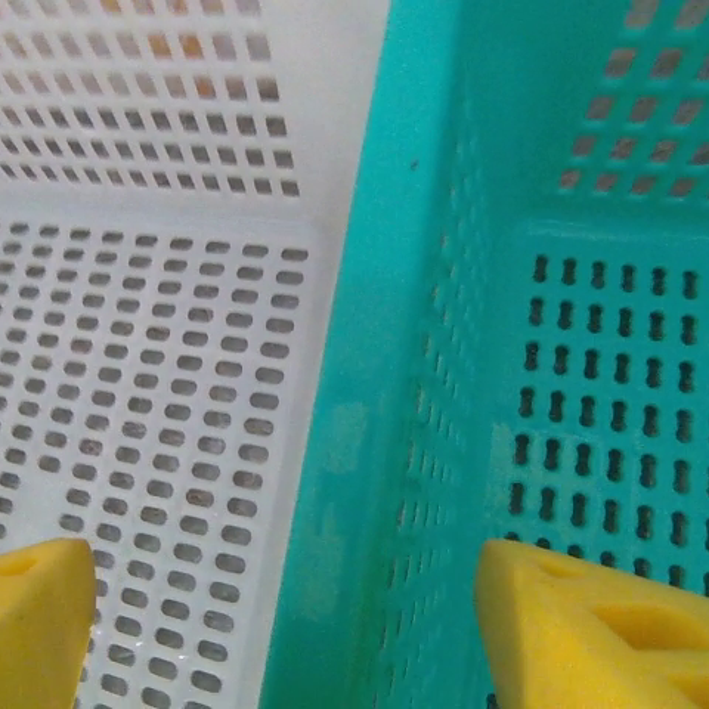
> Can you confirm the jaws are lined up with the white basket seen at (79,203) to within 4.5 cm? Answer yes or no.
no
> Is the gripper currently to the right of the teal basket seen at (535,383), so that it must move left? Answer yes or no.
no
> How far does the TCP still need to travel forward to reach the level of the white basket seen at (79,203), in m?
0.185 m
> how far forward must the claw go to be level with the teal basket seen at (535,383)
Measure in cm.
10.0 cm
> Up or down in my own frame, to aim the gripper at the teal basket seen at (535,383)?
down
